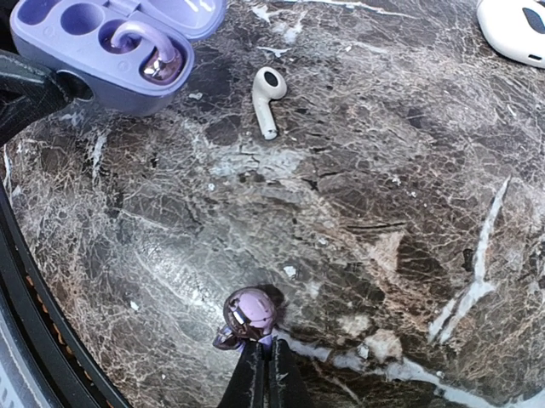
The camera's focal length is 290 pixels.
As seen in the photo, which lies farther from the camera: the seated bud located at (157,60) or the table located at (384,212)?
the table
Range to the loose purple bud located at (249,315) in centimeters? Round it.
9 centimeters
How far apart, point to point, are the loose purple bud located at (249,315) and the seated bud located at (157,60) in centimeters? Round it.
8 centimeters
how far is it the table located at (384,212) to pixel (249,48)
Give it in centimeters. Round it.
11 centimeters
Range to pixel (371,359) in centimeters? Round it.
9 centimeters
How far apart, point to point, are pixel (198,365) and pixel (519,230) in centimeters? Round it.
14 centimeters
